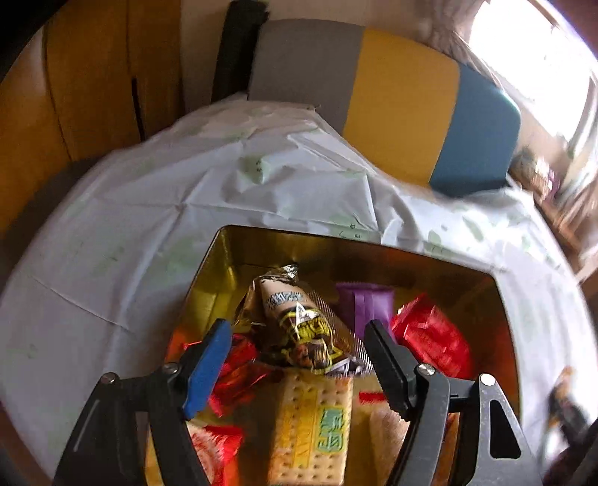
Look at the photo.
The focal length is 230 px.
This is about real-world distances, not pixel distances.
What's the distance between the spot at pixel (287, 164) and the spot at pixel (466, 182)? around 821 mm
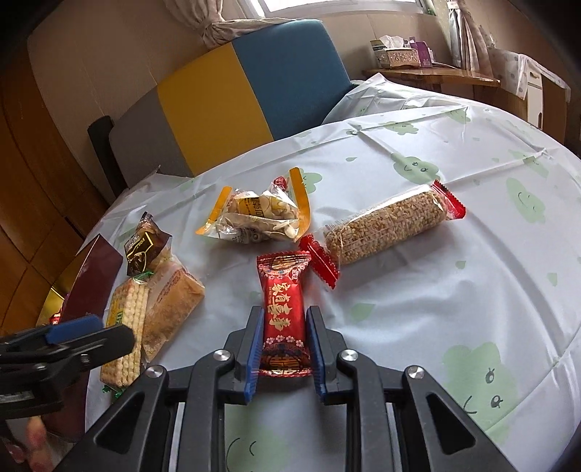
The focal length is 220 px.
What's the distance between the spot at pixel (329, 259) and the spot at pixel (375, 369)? around 79 mm
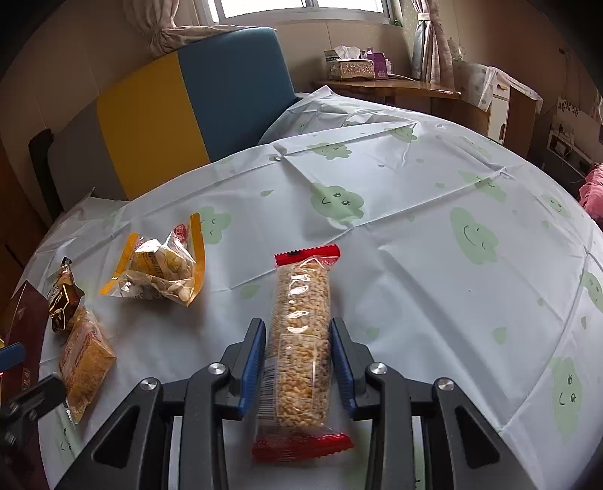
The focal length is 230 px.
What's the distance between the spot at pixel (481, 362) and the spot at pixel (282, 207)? around 199 mm
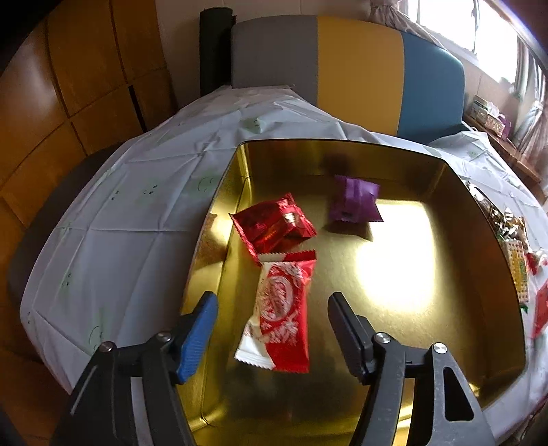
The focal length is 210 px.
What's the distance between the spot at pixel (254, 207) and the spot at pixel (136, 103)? around 1088 mm
